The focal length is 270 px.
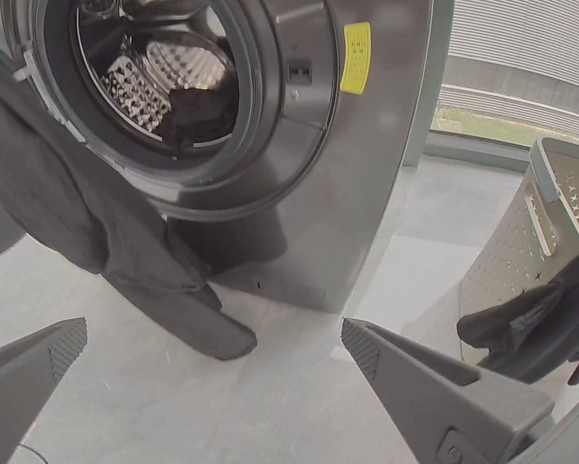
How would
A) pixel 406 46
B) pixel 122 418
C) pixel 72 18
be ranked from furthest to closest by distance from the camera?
1. pixel 122 418
2. pixel 72 18
3. pixel 406 46

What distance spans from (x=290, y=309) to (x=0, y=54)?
67.3 cm

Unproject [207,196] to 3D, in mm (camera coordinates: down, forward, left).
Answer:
(-47, 364, 112)

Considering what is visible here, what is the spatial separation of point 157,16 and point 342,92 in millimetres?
486

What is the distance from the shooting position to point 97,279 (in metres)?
0.58

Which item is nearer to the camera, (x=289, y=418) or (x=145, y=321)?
(x=289, y=418)

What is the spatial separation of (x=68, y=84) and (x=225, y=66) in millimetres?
313

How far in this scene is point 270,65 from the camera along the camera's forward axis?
0.21m

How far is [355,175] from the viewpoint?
0.912 ft

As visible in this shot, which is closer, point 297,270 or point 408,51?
point 408,51

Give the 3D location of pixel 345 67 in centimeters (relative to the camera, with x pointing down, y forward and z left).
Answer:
(-12.3, 19.3, -5.0)

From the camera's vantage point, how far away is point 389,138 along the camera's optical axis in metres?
0.24

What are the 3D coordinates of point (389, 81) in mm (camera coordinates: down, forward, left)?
(-111, 195, -84)

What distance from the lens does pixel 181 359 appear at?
0.49 metres

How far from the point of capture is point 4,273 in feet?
1.78

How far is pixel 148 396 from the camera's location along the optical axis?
44.2 cm

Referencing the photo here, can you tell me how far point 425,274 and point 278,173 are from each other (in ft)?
1.59

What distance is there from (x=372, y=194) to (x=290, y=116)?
12.0 cm

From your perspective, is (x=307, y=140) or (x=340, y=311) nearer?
(x=307, y=140)

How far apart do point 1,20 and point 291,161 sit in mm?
450

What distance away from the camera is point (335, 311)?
0.55 meters

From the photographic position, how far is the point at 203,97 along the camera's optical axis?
1.238 ft

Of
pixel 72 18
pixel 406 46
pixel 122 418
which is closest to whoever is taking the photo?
pixel 406 46
